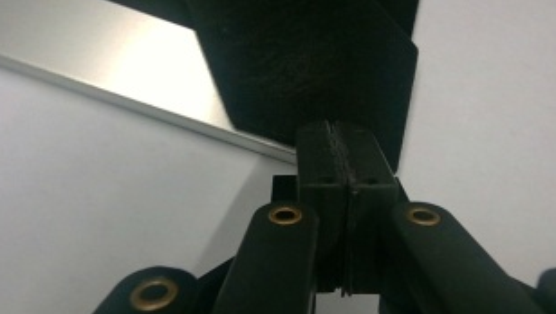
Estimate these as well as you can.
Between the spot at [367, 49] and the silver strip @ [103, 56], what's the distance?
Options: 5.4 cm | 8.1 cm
8.1 cm
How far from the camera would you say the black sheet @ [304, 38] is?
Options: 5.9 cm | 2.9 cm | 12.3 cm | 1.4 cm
12.3 cm
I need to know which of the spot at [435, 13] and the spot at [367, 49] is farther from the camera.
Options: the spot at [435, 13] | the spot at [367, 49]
the spot at [435, 13]
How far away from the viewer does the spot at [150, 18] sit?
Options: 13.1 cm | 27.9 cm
13.1 cm
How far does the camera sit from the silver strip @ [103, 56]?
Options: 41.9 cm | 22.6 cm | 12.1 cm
12.1 cm
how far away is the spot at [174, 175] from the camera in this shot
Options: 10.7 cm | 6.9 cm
10.7 cm
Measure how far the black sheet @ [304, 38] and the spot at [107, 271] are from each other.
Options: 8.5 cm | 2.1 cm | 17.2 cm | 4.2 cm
8.5 cm
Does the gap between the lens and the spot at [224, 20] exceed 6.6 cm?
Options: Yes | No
Yes
